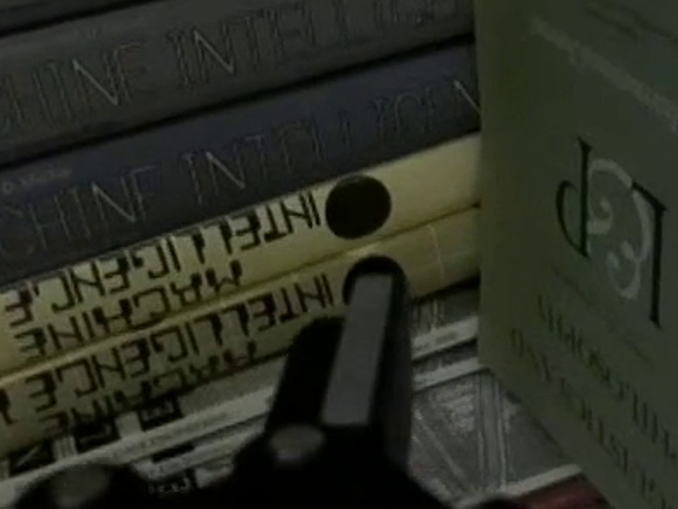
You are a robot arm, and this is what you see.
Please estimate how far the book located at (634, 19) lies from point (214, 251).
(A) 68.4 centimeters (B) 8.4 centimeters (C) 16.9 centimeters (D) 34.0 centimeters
(C) 16.9 centimeters
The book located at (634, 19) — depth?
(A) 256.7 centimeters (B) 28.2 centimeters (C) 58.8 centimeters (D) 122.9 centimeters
(B) 28.2 centimeters
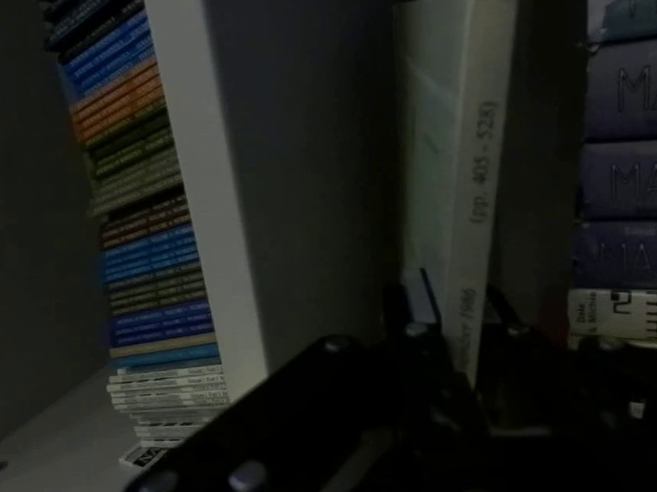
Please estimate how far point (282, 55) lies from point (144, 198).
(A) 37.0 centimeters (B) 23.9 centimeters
(B) 23.9 centimeters
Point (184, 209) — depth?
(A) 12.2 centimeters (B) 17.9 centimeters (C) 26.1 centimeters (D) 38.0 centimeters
(D) 38.0 centimeters
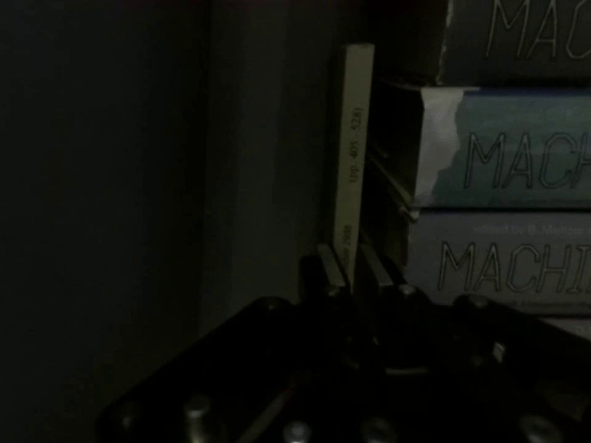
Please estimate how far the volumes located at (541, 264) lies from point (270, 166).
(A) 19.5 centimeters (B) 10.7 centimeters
(A) 19.5 centimeters
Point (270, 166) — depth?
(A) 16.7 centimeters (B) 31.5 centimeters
(B) 31.5 centimeters
